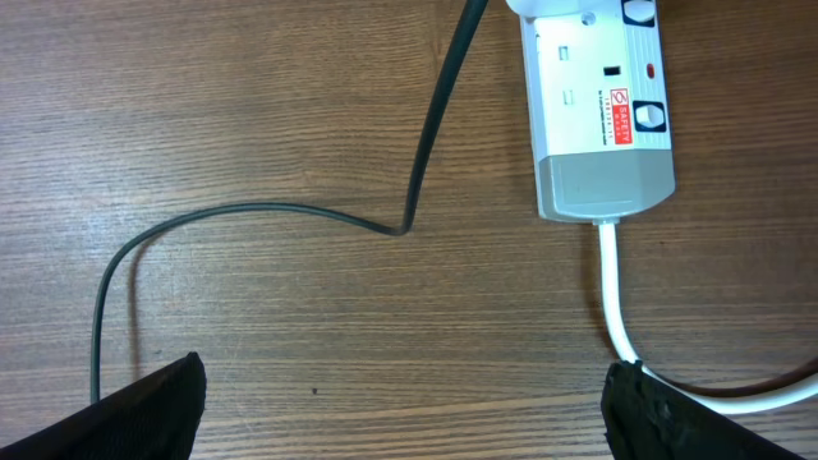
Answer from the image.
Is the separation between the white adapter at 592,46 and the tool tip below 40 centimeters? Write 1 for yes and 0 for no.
1

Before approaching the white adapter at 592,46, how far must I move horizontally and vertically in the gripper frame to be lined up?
9.1 centimeters right, then 6.9 centimeters up

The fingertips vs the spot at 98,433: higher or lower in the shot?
higher

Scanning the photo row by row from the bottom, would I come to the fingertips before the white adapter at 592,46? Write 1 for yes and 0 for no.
1

